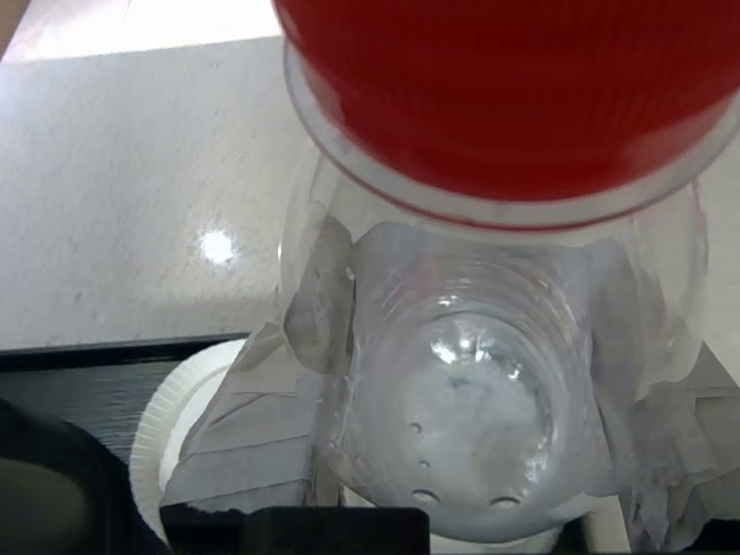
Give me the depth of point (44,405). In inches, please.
11.9 inches
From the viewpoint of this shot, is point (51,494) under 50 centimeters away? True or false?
true
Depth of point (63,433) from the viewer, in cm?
25.9 centimeters
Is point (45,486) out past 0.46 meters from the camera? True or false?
false
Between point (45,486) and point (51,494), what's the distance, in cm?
0.4 centimeters
